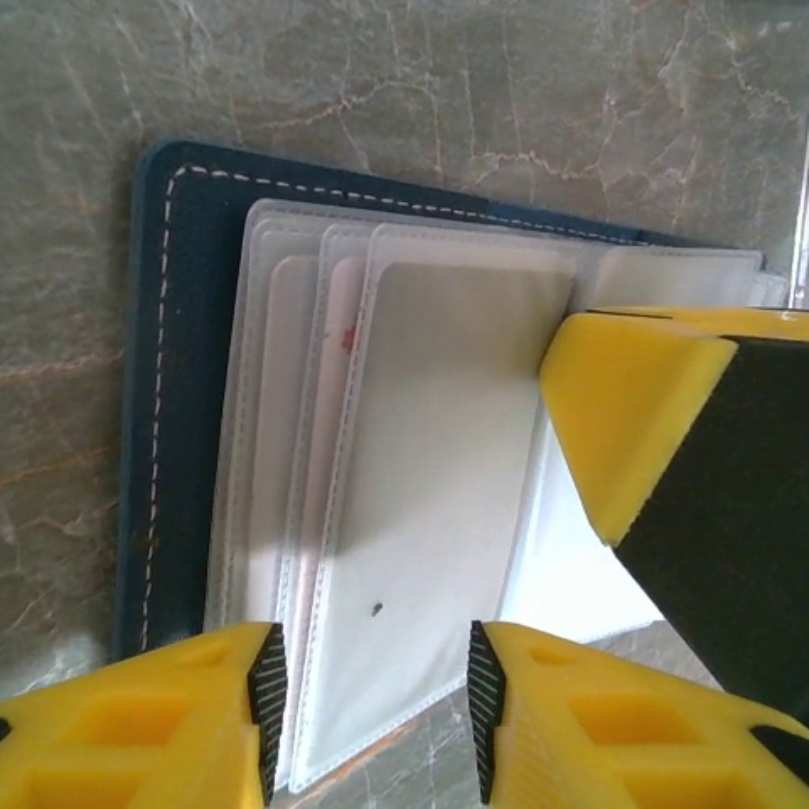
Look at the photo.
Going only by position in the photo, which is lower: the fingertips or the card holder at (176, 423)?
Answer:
the fingertips
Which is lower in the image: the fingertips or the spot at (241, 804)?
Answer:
the spot at (241, 804)
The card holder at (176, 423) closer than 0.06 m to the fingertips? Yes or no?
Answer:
yes
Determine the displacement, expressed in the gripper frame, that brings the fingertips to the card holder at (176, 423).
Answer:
0.027 m to the left, 0.031 m up, 0.009 m forward
